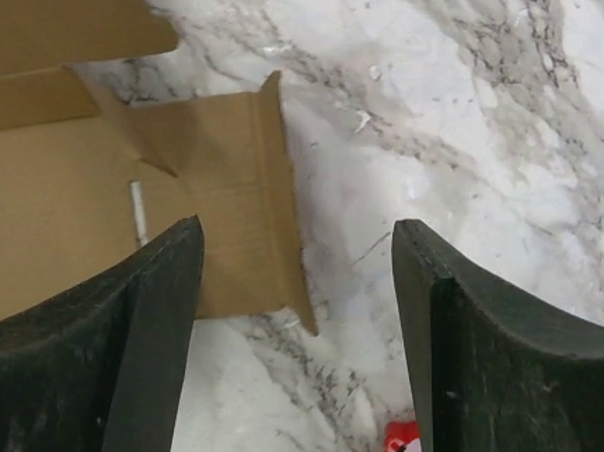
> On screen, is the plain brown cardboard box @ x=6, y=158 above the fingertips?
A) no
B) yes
B) yes
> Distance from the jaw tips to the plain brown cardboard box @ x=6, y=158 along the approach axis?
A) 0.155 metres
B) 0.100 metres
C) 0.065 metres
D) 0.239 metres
C) 0.065 metres
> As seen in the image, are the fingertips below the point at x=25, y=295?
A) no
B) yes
A) no
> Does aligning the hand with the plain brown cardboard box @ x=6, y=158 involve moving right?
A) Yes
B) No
B) No
